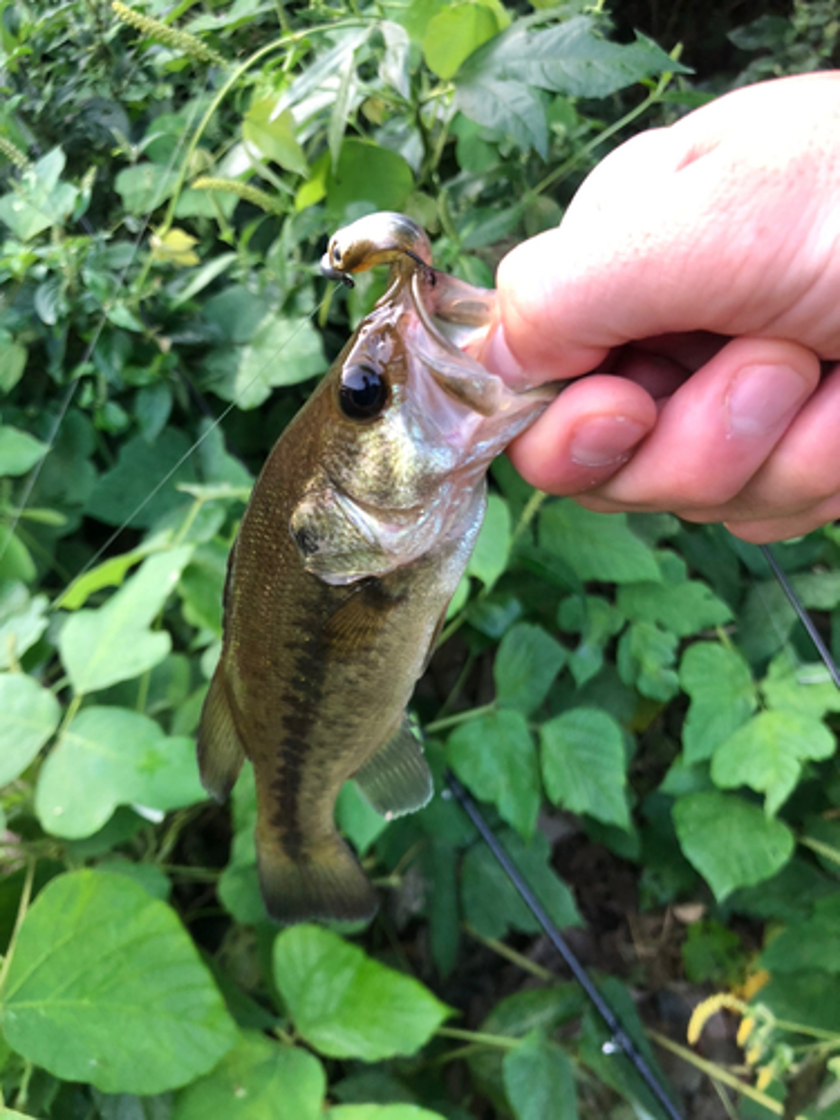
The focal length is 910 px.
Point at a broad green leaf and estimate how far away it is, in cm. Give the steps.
Pixel: (350, 997)
Edge pixels: (274, 953), (426, 1040)
Apparent span = √((426 - 274)² + (1040 - 953)²) = 175 px
Physical span ≈ 5.2 cm
Depth = focal length × physical span / apparent span = 910 × 5.2 / 175 = 27.0 cm
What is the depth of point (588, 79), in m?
0.251
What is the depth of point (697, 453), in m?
0.184
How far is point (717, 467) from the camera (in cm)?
18.5
